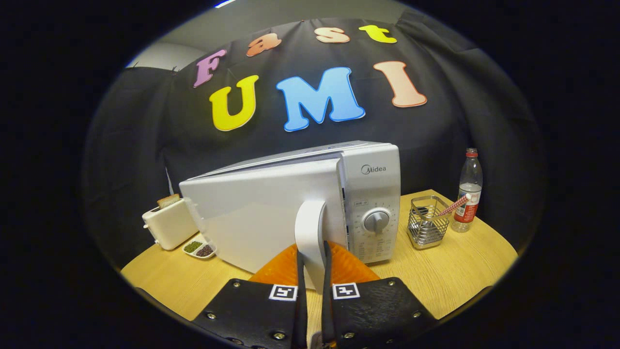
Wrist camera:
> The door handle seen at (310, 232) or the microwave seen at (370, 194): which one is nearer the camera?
the door handle
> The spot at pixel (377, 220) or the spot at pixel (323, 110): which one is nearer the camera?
the spot at pixel (377, 220)
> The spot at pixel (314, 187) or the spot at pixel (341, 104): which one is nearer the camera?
the spot at pixel (314, 187)
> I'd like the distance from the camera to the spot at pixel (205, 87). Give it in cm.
around 55.8 cm
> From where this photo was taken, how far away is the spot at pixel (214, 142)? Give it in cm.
around 60.4 cm
